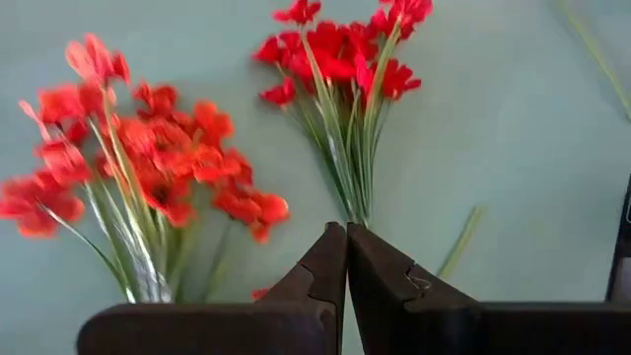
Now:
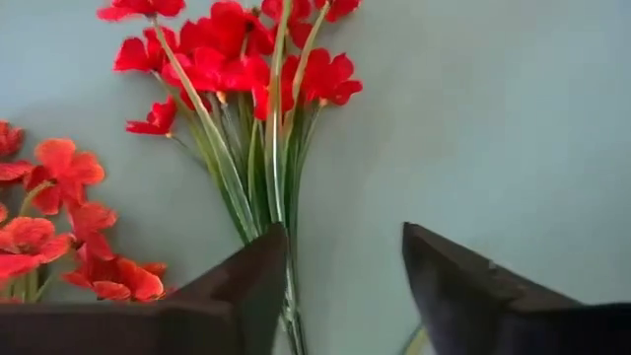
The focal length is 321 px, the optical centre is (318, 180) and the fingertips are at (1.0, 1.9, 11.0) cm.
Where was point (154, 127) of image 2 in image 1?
[283, 98]
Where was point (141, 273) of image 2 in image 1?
[270, 197]
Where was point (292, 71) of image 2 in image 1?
[373, 71]
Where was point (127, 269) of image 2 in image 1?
[258, 195]
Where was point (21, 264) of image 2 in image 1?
[215, 173]
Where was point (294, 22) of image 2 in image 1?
[367, 41]
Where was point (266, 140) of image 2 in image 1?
[365, 114]
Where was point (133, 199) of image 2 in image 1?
[255, 150]
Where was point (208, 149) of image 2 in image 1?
[314, 118]
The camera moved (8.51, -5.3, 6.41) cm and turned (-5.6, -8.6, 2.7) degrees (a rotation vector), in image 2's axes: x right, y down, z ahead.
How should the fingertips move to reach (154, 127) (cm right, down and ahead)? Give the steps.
Match in image 1: (283, 98)
Lens distortion: small
With the camera's turn undone = (283, 98) rotated by (5.6, 8.6, -2.7) degrees = (326, 65)
Disparity in x = 326 - 154 = 172 px
Pixels from centre = 326 - 318 = 8 px
Depth = (focal length * move right - pixels from centre * move ahead) / disparity = (321 * 8.51 - 8 * 6.41) / 172 = (2731.71 - 51.28) / 172 = 2680.43 / 172 = 15.6 cm
Right of the camera = (x - centre x) * depth / focal length = (154 - 318) * 15.6 / 321 = -8.0 cm
Down from the camera = (y - centre y) * depth / focal length = (127 - 180) * 15.6 / 321 = -2.6 cm
Offset = (right, down, depth) - fingertips = (-8.0, -2.6, 15.6) - (1.0, 1.9, 11.0) = (-9.0, -4.5, 4.6) cm
Between the fingers? no
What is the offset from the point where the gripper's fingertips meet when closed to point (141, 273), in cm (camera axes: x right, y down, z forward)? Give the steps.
Match in image 1: (270, 197)
Lens distortion: small
With the camera's turn undone = (270, 197) rotated by (5.6, 8.6, -2.7) degrees = (319, 167)
Disparity in x = 319 - 141 = 178 px
Pixels from centre = 319 - 318 = 1 px
Depth = (focal length * move right - pixels from centre * move ahead) / disparity = (321 * 8.51 - 1 * 6.41) / 178 = (2731.71 - 6.41) / 178 = 2725.3 / 178 = 15.3 cm
Right of the camera = (x - centre x) * depth / focal length = (141 - 318) * 15.3 / 321 = -8.4 cm
Down from the camera = (y - centre y) * depth / focal length = (273 - 180) * 15.3 / 321 = 4.4 cm
Offset = (right, down, depth) - fingertips = (-8.4, 4.4, 15.3) - (1.0, 1.9, 11.0) = (-9.4, 2.5, 4.3) cm
Between the fingers? no
